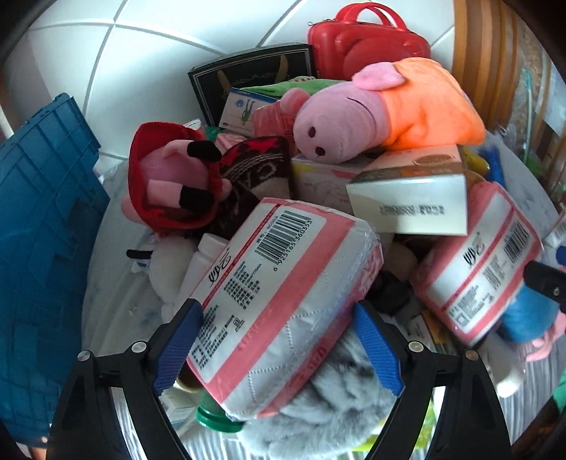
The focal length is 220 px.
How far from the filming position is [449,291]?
0.127m

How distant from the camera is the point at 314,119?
133 millimetres

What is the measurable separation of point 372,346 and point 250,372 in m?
0.056

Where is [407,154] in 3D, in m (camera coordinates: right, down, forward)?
(0.099, -0.067, 0.137)

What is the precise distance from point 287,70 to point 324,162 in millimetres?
386

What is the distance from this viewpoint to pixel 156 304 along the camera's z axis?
25.0cm

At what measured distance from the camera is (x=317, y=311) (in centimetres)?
9.1

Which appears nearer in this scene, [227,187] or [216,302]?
[216,302]

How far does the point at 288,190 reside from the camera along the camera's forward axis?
0.632 ft

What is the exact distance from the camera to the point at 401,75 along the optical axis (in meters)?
0.115

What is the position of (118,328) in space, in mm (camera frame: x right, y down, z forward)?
(-230, 124, 232)

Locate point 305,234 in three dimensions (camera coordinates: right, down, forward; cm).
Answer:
(1.3, -0.4, 11.0)

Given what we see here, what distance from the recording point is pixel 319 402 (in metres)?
0.101

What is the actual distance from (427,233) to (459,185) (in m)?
0.035

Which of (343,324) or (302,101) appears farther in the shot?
(302,101)

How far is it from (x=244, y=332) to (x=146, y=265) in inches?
9.03

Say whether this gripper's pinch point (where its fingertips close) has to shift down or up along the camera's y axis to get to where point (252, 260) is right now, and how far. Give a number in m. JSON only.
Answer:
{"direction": "up", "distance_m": 0.024}

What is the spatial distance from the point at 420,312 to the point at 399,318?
0.018 meters

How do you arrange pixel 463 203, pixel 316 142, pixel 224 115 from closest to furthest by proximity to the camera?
pixel 463 203 < pixel 316 142 < pixel 224 115

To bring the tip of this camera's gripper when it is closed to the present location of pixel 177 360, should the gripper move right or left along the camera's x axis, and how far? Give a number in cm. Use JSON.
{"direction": "left", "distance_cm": 4.3}

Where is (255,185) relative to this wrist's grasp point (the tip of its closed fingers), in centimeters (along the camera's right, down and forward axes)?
(-2.1, -8.6, 6.4)

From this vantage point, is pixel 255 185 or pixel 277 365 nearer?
pixel 277 365

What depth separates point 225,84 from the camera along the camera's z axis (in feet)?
1.219

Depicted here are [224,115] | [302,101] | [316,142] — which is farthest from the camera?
[224,115]

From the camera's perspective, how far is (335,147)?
138 millimetres

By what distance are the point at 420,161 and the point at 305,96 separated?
123 mm

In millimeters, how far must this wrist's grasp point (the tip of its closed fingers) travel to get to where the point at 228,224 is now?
104
